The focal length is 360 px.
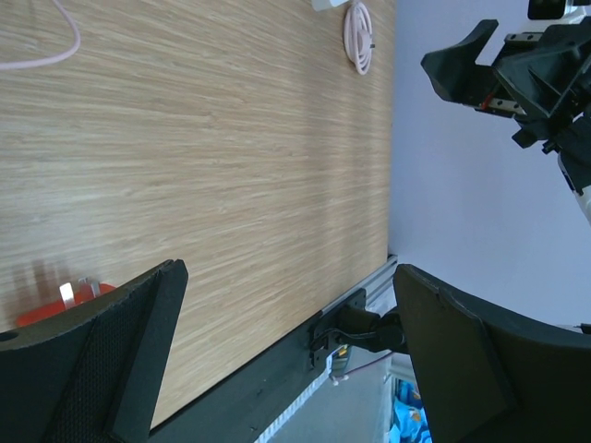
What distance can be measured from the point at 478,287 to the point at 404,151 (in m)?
0.343

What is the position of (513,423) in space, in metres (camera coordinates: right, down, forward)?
(0.044, 0.040, 0.072)

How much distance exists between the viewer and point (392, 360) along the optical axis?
0.914 m

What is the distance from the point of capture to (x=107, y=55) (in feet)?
0.863

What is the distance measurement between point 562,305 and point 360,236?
433mm

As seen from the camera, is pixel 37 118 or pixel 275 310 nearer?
pixel 37 118

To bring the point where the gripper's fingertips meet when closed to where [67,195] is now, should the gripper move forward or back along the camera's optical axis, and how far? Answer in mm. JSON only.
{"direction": "forward", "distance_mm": 101}

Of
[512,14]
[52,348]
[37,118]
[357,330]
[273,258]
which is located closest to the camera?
[52,348]

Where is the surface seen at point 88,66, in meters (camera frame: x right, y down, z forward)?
(-0.147, -0.110, 0.252)

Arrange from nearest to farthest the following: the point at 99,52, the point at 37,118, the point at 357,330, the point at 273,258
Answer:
1. the point at 37,118
2. the point at 99,52
3. the point at 273,258
4. the point at 357,330

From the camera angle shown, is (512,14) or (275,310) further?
(512,14)

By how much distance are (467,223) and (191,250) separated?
0.637 m

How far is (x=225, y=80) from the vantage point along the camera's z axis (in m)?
0.363

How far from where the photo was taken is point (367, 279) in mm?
742

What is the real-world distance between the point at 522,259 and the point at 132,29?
780 millimetres

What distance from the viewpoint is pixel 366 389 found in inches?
31.19

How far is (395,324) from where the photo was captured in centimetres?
54.1

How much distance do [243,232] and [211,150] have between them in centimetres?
10.0

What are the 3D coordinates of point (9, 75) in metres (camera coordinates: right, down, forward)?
(-0.173, -0.089, 0.216)

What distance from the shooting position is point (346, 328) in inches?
23.45

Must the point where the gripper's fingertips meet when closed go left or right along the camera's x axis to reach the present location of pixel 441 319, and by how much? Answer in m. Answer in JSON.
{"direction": "right", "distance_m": 0.044}

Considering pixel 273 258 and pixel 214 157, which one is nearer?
pixel 214 157

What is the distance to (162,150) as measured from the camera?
1.018 ft

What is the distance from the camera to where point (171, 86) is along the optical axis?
0.311 metres

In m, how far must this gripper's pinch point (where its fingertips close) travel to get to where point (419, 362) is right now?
0.060

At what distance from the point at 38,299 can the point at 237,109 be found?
24.8 cm

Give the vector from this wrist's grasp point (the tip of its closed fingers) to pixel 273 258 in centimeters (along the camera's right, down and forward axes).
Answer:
(-2.6, 2.7, 31.2)
